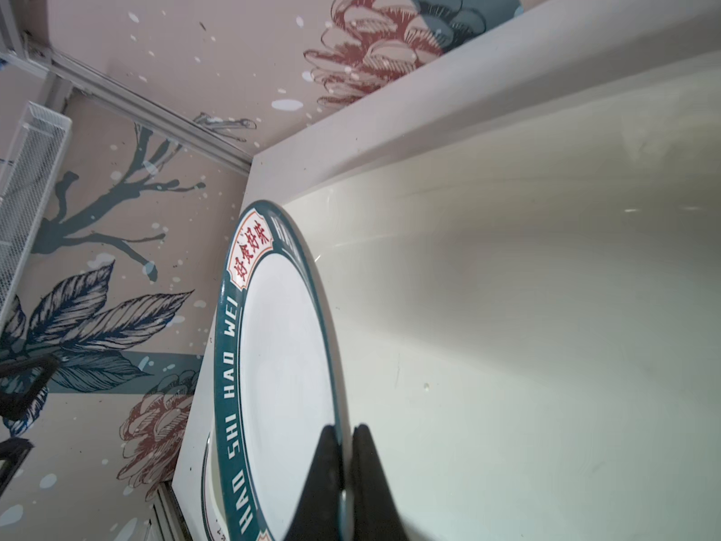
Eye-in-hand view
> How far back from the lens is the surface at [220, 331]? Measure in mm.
Around 219 millimeters.
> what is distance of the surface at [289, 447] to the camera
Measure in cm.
That's 16.3 centimeters.
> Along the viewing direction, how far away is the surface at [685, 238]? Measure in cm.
17.5 centimeters or so.
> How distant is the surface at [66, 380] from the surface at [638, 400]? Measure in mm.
821 millimeters
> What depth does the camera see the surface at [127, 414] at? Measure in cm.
Looks like 62.5 centimeters.
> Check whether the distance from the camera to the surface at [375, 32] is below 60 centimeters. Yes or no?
Yes.
